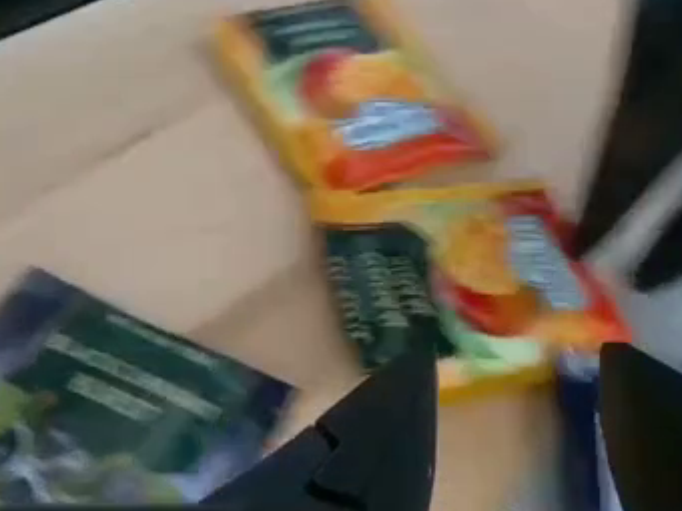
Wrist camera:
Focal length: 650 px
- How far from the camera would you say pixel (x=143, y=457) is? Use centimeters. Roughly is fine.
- Maybe 14 cm.
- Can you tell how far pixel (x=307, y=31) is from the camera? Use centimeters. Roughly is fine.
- 21 cm.
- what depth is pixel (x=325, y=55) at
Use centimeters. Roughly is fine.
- Roughly 21 cm.
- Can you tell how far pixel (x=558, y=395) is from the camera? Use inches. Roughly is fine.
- Somewhere near 6 in.
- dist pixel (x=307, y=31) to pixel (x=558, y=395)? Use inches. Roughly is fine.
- Somewhere around 5 in.
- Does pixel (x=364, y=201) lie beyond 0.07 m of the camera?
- Yes.
